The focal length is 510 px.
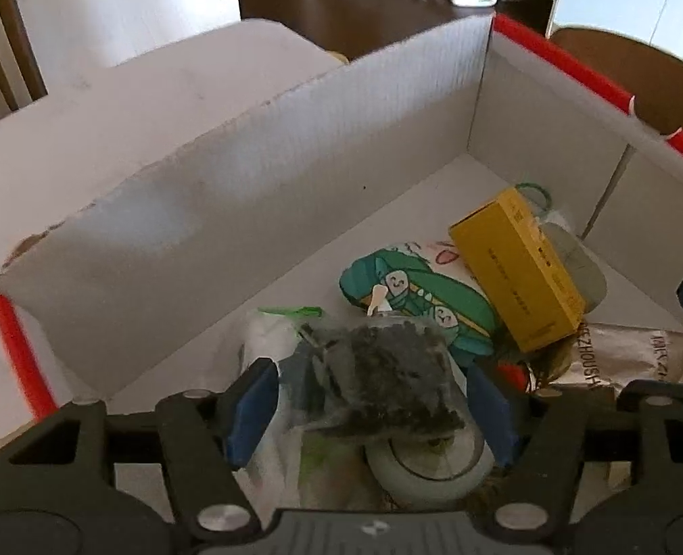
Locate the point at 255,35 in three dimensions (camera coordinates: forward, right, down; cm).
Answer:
(42.4, -8.2, -22.0)

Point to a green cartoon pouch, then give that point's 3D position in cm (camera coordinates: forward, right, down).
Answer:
(420, 294), at (22.7, 3.5, 0.8)

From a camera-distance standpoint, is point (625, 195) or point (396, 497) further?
point (625, 195)

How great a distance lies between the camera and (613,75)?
41.1cm

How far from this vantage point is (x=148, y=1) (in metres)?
0.985

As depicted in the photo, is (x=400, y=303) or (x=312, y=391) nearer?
(x=312, y=391)

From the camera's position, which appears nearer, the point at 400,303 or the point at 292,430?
the point at 292,430

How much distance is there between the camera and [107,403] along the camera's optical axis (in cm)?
23.6

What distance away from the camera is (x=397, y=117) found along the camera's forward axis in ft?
0.844

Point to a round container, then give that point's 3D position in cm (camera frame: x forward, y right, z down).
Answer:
(427,464), at (17.7, 3.1, 6.9)

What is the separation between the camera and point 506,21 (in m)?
0.238

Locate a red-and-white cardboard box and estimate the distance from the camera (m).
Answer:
(257, 203), 0.230 m

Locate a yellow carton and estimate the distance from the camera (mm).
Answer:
(518, 274), 214 mm

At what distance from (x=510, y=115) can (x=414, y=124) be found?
0.202ft

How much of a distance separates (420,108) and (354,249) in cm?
8.8

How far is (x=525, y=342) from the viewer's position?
0.729 ft

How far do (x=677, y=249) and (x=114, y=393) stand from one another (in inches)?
12.00

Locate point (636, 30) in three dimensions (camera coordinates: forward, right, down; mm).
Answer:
(1405, 1027, -862)

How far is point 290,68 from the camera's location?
0.394 m

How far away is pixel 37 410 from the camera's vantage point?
129 millimetres

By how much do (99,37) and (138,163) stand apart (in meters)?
0.890
